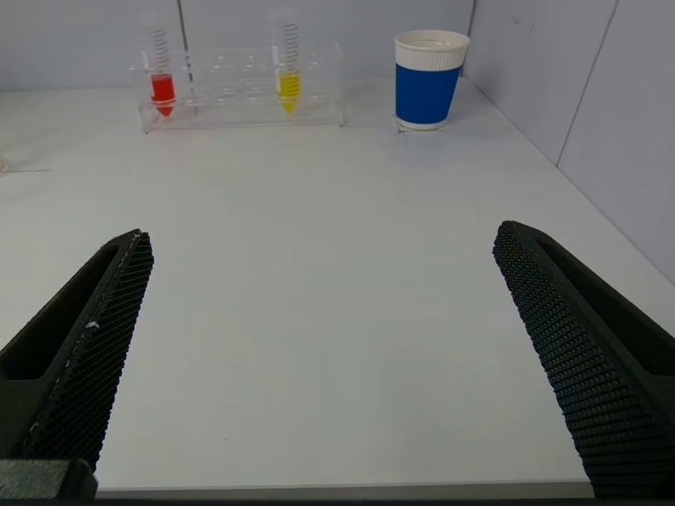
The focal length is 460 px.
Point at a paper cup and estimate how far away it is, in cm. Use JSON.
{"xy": [429, 50], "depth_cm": 45.4}
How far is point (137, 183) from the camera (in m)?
0.443
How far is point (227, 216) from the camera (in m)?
0.393
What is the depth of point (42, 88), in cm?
68.3
